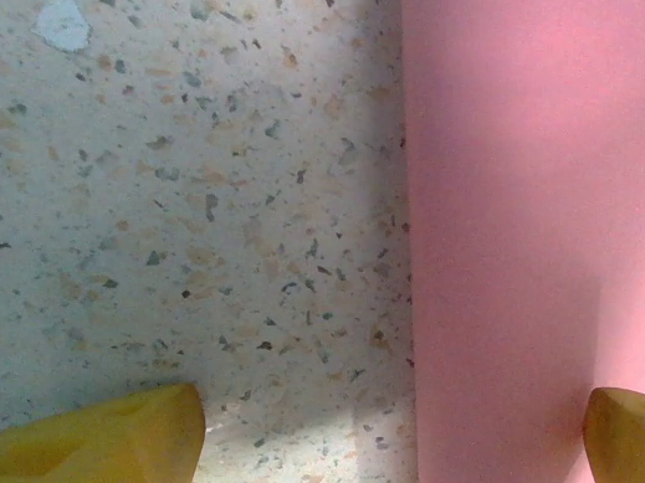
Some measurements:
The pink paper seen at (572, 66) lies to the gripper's right.
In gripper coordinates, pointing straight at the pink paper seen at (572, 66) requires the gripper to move up.
